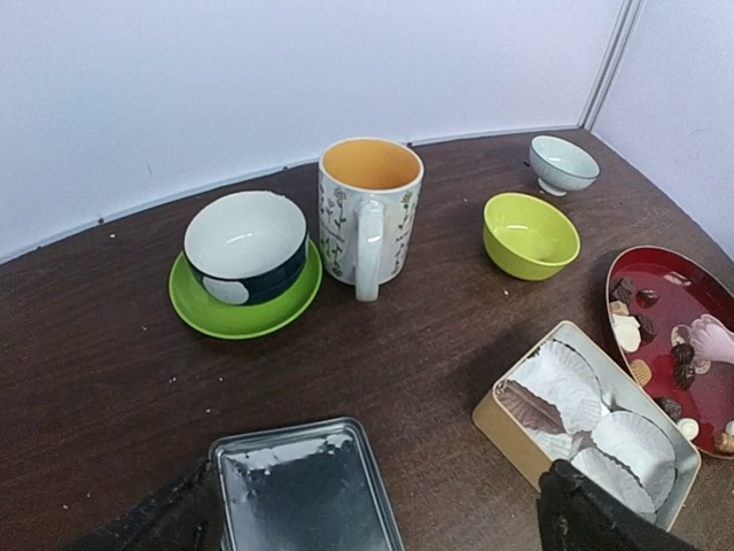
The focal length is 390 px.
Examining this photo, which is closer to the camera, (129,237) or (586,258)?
(129,237)

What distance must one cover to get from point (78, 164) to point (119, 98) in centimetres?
10.1

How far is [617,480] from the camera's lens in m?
0.254

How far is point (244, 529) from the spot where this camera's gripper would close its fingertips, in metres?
0.204

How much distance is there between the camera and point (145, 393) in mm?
283

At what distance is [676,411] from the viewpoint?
0.291 m

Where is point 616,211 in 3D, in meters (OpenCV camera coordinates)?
(0.383, -0.120, 0.528)

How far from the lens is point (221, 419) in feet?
0.919

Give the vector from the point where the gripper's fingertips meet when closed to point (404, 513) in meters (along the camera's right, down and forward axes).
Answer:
(0.019, 0.112, 0.155)

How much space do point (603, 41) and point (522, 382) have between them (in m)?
0.747

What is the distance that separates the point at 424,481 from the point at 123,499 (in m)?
0.237

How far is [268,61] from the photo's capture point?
0.402 metres

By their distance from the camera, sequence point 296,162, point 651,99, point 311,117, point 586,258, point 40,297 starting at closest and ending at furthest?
point 40,297 < point 586,258 < point 311,117 < point 296,162 < point 651,99

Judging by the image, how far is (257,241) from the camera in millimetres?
366

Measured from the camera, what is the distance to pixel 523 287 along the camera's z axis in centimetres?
40.1

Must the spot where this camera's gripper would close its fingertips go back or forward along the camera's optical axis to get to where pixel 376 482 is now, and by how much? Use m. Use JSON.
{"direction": "forward", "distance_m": 0.168}

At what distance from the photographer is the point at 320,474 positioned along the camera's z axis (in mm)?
262

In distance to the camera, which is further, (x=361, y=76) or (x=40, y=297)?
(x=361, y=76)

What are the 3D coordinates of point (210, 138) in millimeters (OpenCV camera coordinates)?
(-214, -191, 440)

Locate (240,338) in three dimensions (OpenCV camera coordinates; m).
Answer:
(-0.115, 0.043, 0.309)

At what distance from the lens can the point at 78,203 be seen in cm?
39.7

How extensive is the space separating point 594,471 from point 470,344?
162 mm

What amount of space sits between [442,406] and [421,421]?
0.022 meters

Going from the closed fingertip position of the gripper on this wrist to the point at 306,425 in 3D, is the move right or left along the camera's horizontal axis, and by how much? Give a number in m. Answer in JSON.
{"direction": "left", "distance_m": 0.054}

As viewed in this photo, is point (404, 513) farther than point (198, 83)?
No

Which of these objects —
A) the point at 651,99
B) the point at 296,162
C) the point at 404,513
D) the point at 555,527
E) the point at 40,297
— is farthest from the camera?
the point at 651,99

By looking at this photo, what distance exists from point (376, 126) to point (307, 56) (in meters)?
0.163
